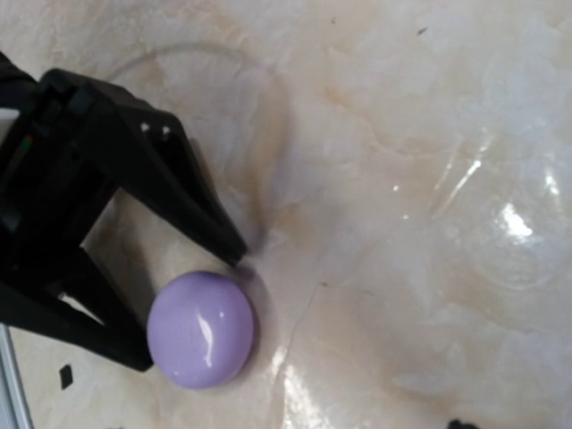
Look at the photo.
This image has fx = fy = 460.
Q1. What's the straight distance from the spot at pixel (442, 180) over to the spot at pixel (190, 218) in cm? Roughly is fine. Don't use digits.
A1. ten centimetres

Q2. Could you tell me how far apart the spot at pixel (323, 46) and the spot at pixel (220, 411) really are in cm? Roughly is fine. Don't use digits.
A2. seventeen centimetres

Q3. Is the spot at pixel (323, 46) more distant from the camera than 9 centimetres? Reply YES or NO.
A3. YES

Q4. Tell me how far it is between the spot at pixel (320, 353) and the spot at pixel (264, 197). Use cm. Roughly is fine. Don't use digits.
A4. seven centimetres

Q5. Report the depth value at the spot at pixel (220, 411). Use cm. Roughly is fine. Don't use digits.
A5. eighteen centimetres

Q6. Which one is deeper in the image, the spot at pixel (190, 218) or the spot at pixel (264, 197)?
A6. the spot at pixel (264, 197)

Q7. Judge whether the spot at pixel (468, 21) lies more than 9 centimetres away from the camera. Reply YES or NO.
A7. YES

